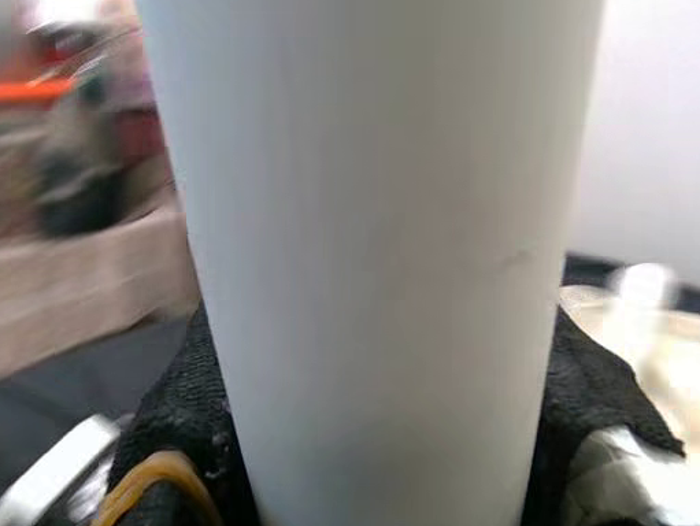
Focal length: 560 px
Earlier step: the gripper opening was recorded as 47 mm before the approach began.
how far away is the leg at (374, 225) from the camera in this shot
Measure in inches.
2.0 in.
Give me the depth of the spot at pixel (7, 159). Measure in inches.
35.3 in.
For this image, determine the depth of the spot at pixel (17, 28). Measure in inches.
33.8 in.
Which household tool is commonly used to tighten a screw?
A screwdriver
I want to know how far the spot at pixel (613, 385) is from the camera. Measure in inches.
2.7 in.
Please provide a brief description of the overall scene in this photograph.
A smooth, pale cylindrical or column-like object fills the centre of the view, with dark, textured gripping surfaces on either side of its lower part. The background is blurred, with a pinkish-beige surface and assorted items on the left and a plain, light-coloured area on the right.
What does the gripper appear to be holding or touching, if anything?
A smooth, pale, column-like object
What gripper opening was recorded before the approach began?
The recorded gripper opening was 47 mm.
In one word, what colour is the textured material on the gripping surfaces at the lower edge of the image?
Black
